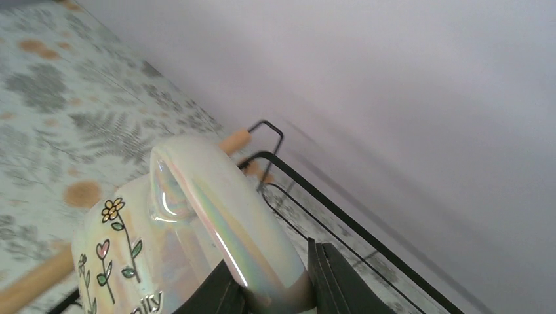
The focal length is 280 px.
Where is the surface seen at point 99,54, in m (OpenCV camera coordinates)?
(-0.379, -0.222, 0.587)

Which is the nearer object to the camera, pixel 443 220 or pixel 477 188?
pixel 477 188

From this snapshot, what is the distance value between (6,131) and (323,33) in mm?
508

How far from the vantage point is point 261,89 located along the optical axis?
44.7cm

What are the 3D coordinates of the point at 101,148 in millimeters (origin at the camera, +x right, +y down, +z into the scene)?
(-298, -19, 471)

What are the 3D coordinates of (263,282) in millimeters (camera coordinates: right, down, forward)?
(-4, 30, 68)

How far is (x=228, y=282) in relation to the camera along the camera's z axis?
0.068m

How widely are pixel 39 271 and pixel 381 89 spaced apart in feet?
1.150

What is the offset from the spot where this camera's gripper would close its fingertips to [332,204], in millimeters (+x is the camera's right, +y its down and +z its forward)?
(64, 21, 253)

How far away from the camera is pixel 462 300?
43.0 cm

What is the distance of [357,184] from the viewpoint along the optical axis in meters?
0.429

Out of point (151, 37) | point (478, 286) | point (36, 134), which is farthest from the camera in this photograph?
point (151, 37)

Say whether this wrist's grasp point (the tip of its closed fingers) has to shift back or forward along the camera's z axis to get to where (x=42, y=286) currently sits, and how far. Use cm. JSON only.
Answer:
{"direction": "forward", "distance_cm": 9.2}

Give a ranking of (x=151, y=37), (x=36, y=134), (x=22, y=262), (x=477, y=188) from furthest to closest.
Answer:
(x=151, y=37) > (x=36, y=134) > (x=22, y=262) > (x=477, y=188)

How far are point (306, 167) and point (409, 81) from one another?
0.227 m

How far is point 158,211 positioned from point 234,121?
437mm

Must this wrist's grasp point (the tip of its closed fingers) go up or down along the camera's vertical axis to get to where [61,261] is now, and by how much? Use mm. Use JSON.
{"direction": "down", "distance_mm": 38}

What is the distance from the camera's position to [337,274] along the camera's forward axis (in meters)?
0.069

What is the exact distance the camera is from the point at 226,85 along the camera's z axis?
49.5 cm

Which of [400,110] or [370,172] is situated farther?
[370,172]

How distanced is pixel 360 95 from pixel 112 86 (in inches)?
18.83

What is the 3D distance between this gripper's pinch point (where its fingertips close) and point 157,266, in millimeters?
47

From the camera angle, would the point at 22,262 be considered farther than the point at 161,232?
Yes

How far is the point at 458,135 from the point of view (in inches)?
11.74

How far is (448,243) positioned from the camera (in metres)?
0.384

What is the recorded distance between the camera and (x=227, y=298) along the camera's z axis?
62 mm

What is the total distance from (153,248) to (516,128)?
1.049 feet
